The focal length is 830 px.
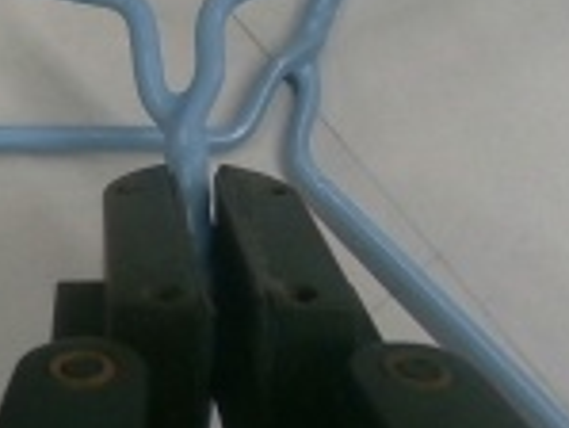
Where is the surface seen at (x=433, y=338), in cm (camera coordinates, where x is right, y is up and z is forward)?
(2.6, -2.3, 16.2)

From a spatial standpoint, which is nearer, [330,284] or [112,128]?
[330,284]

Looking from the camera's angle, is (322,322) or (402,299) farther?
(402,299)

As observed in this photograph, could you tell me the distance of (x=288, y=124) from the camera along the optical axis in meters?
0.158

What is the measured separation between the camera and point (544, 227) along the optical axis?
16.6cm

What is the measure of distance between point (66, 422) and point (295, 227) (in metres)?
0.039

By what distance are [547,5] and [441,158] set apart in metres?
0.036

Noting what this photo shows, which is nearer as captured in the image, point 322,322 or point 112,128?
point 322,322

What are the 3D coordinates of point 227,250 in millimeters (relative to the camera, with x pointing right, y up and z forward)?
(-7, -4, 94)

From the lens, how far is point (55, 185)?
14.8cm

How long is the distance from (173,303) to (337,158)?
0.282ft

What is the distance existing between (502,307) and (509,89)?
0.133 ft

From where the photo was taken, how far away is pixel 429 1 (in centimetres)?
16.4

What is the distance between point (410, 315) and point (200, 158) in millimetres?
65

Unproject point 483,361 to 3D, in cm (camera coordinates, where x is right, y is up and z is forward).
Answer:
(3.5, -2.7, 16.1)

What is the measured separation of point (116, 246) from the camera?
87 millimetres

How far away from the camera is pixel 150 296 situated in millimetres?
79

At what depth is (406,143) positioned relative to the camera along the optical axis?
6.37 inches

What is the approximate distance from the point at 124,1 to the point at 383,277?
0.228 feet

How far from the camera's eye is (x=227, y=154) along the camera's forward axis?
156 mm

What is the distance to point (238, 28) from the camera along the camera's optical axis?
15.7 centimetres
